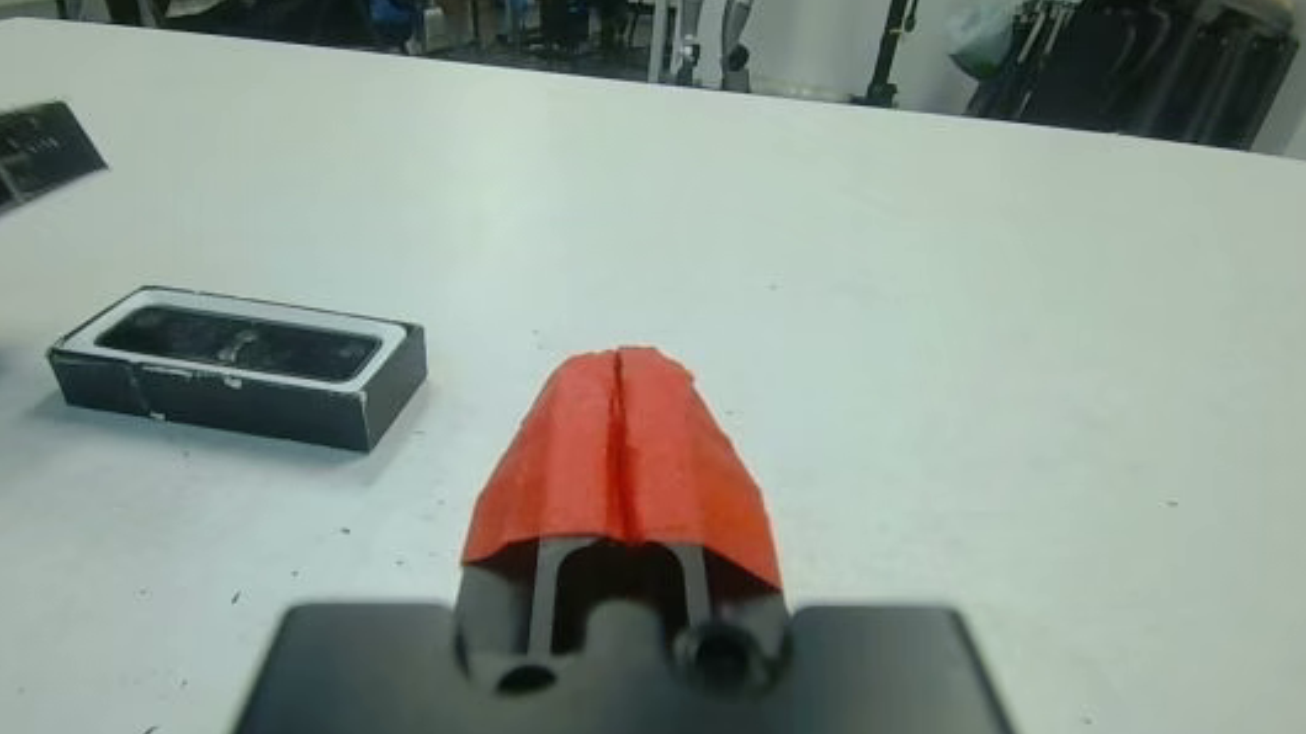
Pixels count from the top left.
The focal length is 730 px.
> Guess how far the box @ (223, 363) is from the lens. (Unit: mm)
approx. 225 mm
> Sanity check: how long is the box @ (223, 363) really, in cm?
approx. 10.8 cm
